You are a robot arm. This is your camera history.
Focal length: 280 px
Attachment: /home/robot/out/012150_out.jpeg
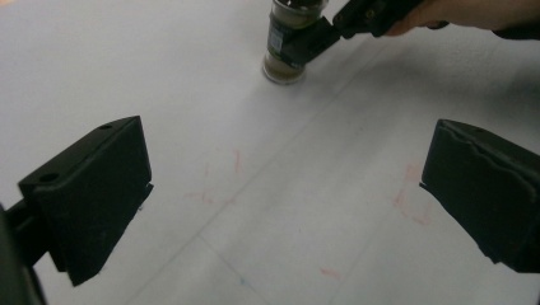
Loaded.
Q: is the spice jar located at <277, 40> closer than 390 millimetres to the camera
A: Yes
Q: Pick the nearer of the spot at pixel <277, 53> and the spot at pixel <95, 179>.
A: The spot at pixel <95, 179>
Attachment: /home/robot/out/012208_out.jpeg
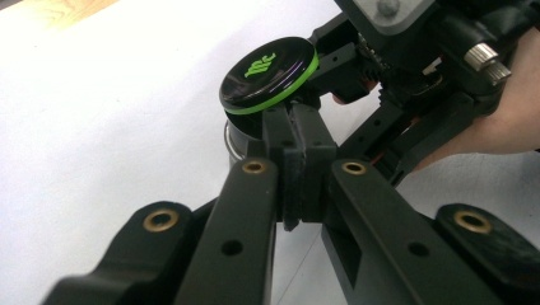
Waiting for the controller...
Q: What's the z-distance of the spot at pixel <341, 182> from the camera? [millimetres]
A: 73 millimetres
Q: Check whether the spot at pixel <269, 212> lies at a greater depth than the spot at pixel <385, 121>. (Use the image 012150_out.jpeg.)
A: No
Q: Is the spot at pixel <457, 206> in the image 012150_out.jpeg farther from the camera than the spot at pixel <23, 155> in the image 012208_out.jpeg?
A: No
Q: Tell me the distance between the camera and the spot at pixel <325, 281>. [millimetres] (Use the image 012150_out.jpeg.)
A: 179 millimetres
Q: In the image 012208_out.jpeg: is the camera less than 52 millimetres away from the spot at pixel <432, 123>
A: No
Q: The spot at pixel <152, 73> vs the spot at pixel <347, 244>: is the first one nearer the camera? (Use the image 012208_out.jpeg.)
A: No
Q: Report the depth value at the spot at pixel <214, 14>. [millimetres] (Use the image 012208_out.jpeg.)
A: 301 millimetres
